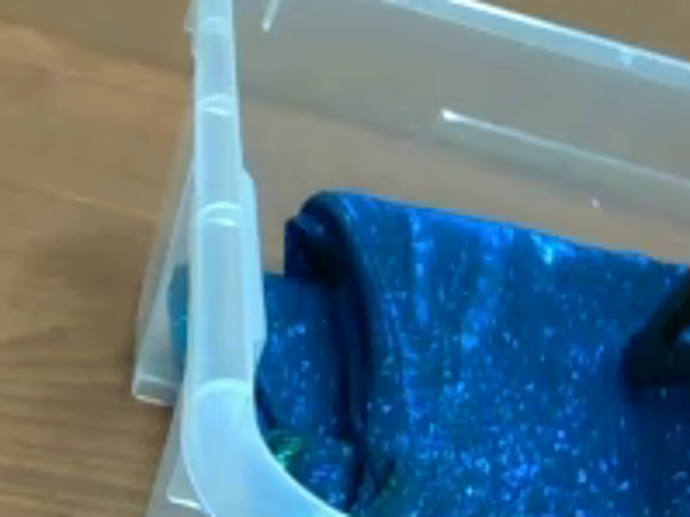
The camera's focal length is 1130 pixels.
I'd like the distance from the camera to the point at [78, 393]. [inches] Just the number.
14.4

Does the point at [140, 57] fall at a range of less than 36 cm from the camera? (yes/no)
no

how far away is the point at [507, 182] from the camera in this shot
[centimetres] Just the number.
43.1

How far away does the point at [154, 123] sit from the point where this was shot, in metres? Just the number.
0.552

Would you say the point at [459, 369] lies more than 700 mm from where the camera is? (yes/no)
no

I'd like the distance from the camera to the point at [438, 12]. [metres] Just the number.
0.394

